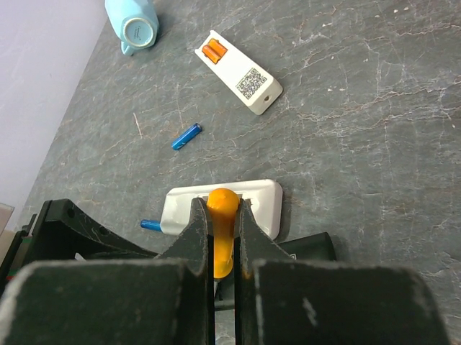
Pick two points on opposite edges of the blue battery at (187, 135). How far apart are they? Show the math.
True size ≈ 4.4 cm
Opposite edges: (172, 148), (200, 125)
Size in pixels = √((200 - 172)² + (148 - 125)²) = 36 px
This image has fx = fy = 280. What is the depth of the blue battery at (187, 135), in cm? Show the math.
Depth = focal length × true size / size in pixels = 280 × 4.4 / 36 = 34.2 cm
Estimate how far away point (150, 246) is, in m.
0.310
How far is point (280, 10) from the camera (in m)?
0.308
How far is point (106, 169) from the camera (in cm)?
43.8
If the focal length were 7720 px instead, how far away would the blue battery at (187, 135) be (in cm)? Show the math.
Depth = focal length × true size / size in pixels = 7720 × 4.4 / 36 = 943.6 cm
